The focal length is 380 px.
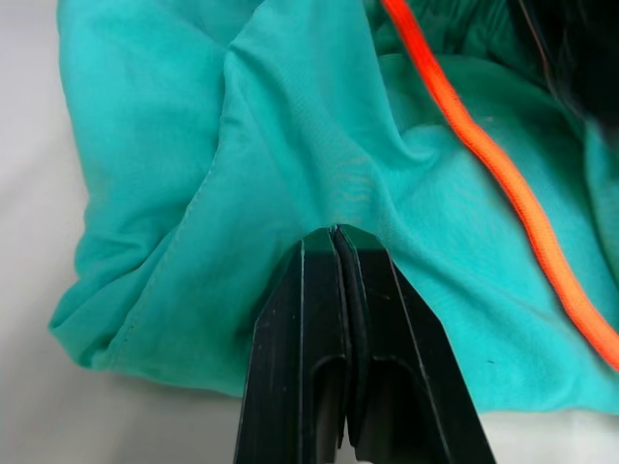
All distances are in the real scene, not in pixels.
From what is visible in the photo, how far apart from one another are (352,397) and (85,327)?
0.189 feet

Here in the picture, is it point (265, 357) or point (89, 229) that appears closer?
point (265, 357)

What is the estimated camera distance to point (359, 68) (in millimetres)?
109

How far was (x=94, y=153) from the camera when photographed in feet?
0.310

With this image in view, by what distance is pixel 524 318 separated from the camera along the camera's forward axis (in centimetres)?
9.5

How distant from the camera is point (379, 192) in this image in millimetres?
102

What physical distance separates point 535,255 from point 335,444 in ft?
0.251

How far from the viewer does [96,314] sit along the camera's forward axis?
0.080 metres

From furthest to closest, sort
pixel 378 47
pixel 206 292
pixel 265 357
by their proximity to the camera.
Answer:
1. pixel 378 47
2. pixel 206 292
3. pixel 265 357

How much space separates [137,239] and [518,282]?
0.099 metres

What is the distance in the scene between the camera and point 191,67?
108 millimetres

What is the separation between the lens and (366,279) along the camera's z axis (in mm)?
68

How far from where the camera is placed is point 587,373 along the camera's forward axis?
0.308 ft

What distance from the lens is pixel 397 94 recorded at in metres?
0.119

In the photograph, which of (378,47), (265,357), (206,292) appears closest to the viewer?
(265,357)

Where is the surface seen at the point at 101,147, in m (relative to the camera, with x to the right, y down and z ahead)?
(-0.053, -0.021, 0.095)

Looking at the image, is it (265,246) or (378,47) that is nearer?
(265,246)

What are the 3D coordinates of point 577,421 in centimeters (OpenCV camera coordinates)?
(7.5, 5.4, 10.3)

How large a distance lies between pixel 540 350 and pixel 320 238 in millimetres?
65

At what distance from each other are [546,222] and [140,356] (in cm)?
10.7

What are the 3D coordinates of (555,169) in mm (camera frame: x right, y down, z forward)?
(73, -18, 108)

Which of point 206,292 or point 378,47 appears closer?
point 206,292

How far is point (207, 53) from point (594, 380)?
0.138 meters
